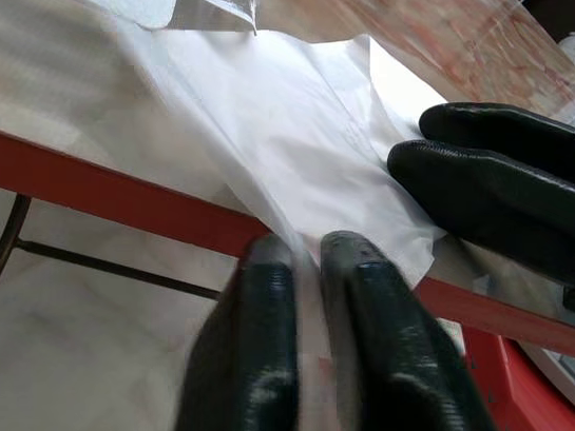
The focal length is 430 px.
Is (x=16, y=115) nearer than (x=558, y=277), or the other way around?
(x=16, y=115)

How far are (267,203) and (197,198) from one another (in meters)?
0.016

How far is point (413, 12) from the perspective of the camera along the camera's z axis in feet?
0.992

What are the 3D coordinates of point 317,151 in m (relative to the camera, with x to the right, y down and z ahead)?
(0.009, -0.019, 0.129)

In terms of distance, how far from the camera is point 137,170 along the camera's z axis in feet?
0.301

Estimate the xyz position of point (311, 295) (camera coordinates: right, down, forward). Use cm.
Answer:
(0.5, 1.8, 9.5)

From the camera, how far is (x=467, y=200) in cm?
13.0

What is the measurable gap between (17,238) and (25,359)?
0.767 ft

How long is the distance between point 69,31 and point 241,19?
2.58 inches

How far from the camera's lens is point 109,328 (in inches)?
31.26

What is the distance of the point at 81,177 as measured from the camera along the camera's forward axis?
0.289 feet

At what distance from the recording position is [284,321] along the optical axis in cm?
6.5

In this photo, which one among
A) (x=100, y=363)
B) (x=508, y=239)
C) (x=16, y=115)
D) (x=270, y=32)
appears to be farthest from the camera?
(x=100, y=363)

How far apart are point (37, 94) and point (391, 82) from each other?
153 millimetres

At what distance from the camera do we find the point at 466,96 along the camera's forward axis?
0.811ft

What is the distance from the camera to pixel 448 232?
143mm

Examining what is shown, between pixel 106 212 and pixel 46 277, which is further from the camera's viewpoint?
pixel 46 277

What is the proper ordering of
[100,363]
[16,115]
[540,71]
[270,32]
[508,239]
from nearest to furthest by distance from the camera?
1. [16,115]
2. [508,239]
3. [270,32]
4. [540,71]
5. [100,363]

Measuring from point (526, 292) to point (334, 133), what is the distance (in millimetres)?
84

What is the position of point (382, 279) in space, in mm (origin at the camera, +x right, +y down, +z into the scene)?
(16, 11, 71)

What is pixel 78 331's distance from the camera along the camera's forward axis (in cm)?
77.4

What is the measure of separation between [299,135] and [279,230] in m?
0.040

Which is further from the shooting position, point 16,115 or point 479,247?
point 479,247
